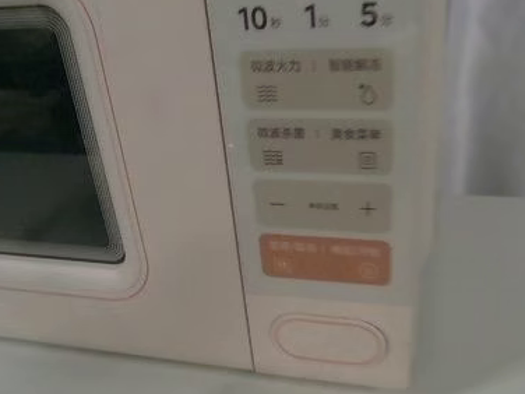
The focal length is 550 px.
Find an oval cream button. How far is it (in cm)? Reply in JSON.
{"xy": [330, 337], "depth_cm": 26.4}
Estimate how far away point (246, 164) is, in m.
0.228
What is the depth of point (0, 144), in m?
0.263
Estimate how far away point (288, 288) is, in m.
0.255
